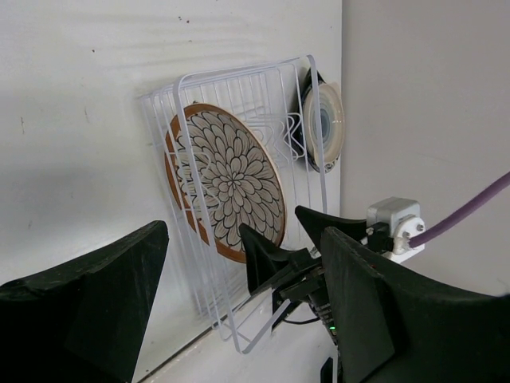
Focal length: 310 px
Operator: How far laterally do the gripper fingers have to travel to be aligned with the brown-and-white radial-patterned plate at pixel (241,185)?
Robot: left: 1.2 cm
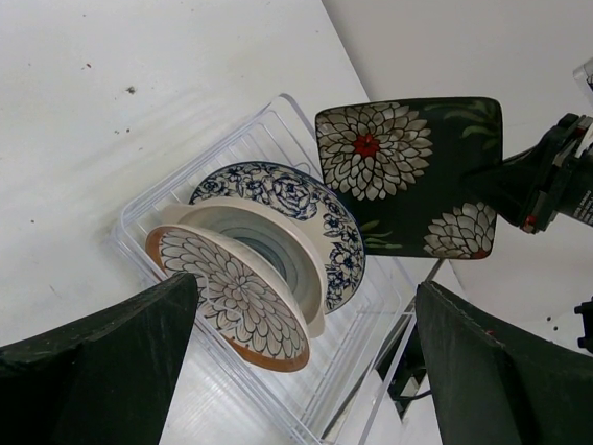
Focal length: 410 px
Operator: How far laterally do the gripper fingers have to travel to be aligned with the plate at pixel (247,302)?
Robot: left: 7.4 cm
